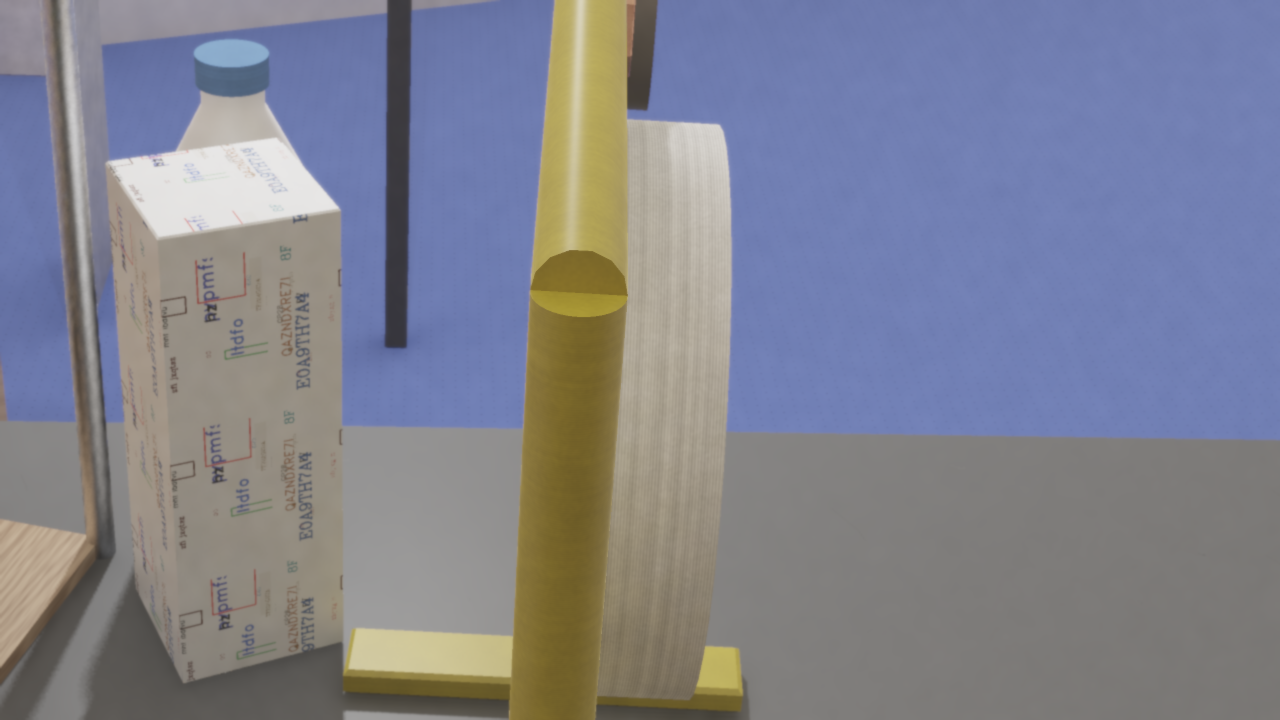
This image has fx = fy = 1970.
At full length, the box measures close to 0.210 metres.
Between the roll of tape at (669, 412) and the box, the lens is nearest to the roll of tape.
